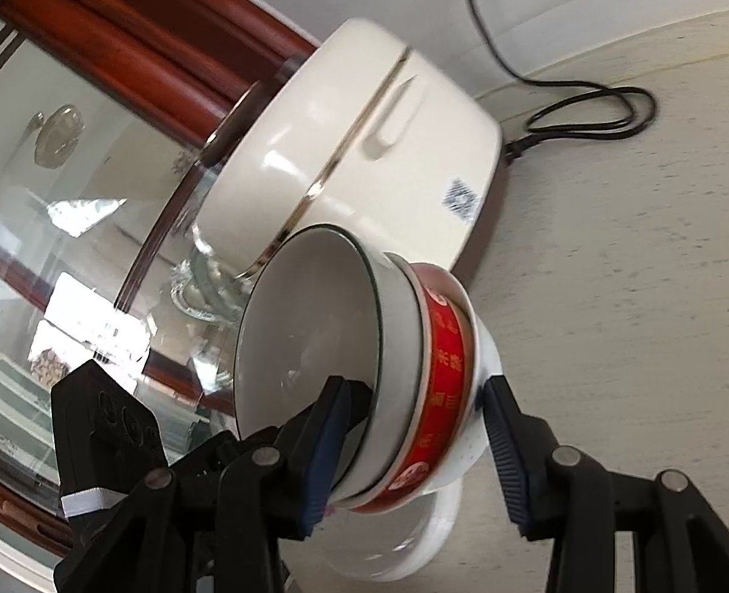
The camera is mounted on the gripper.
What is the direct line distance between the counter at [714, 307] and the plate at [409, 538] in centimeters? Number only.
22
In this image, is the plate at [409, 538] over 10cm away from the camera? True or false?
true
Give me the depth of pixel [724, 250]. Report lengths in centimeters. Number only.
13
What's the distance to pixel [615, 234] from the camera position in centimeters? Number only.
21
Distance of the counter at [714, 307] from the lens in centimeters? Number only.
13
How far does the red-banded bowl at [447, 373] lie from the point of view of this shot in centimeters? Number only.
11
